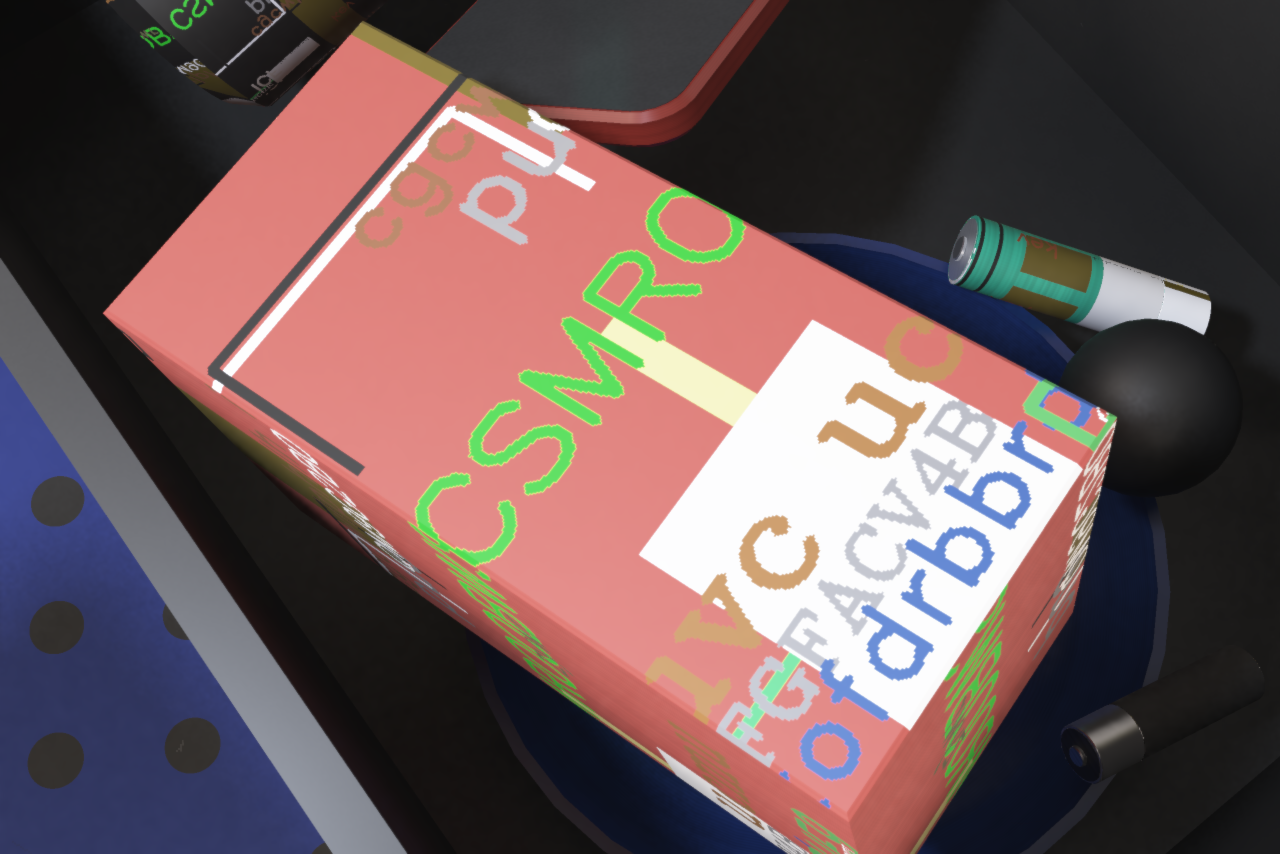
Checking the ball at (1159, 404) against the box at (634, 443), the farther from the camera turns out to be the ball.
The estimated depth of the battery at (1067, 280) from the camera is 39.3 centimeters.
The distance of the battery at (1067, 280) from the spot at pixel (1129, 628) is about 8.8 centimeters.
Measured from the camera, the closer of the spot at pixel (689, 507) and the spot at pixel (1105, 804) is the spot at pixel (689, 507).
The camera is separated from the spot at pixel (1035, 468) by 21.8 centimeters.
The z-distance from the camera to the spot at pixel (735, 502) is 22.4 centimeters.
The spot at pixel (1206, 377) has a depth from the camera of 35.6 centimeters.
When the spot at pixel (1129, 628) and the spot at pixel (1057, 511) are compared by distance to the camera, the closer is the spot at pixel (1057, 511).
